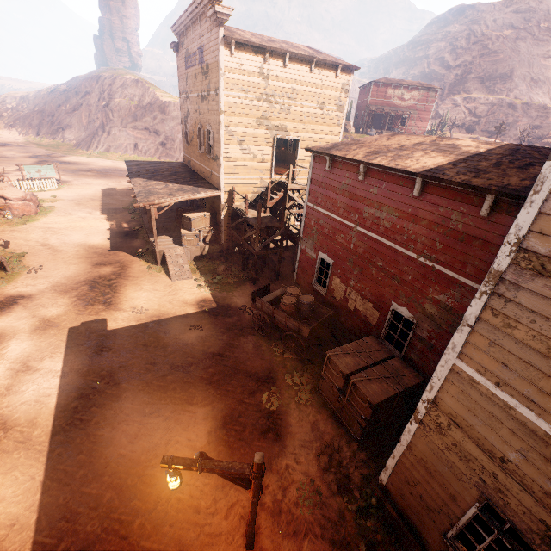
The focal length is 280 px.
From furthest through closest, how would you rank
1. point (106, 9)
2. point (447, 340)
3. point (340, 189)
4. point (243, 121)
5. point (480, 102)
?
point (106, 9) > point (480, 102) > point (243, 121) > point (340, 189) > point (447, 340)

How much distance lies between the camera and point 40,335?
1062cm

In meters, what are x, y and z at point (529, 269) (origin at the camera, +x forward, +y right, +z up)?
(3.27, 3.01, 0.07)

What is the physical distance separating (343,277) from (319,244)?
6.23ft

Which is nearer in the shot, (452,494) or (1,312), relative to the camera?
(452,494)

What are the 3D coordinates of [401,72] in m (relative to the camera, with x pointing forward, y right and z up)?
(70.44, 32.25, 51.84)

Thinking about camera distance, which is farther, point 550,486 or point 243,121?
point 243,121

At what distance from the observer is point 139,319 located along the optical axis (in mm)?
11906

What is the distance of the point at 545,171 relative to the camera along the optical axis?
2.99m

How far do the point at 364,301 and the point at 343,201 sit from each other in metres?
3.71

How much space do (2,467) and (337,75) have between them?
69.3ft

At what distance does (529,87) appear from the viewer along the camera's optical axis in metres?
54.8

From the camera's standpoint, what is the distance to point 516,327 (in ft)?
11.4

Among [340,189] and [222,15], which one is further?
[222,15]

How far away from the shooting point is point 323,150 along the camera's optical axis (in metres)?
10.3

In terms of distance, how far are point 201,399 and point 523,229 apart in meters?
8.95

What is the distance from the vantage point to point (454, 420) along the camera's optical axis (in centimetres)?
443

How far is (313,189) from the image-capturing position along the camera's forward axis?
11414 millimetres

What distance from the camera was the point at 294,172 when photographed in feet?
56.1

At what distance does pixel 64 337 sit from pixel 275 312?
8.19 meters

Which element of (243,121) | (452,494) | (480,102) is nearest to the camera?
(452,494)

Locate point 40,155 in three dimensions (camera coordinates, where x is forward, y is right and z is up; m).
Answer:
(43.50, -37.18, 18.96)

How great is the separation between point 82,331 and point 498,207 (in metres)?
14.0
